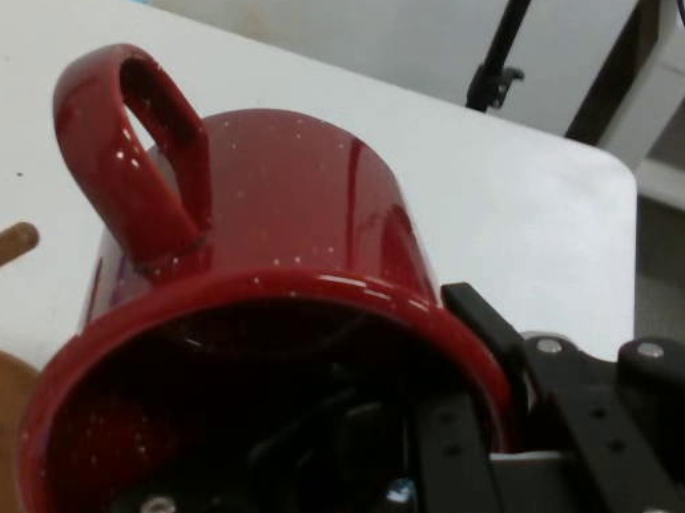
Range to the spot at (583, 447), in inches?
4.4 in.
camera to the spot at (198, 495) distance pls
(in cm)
11.5 cm.
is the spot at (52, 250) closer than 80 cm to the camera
Yep.
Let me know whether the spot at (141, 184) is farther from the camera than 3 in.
Yep.
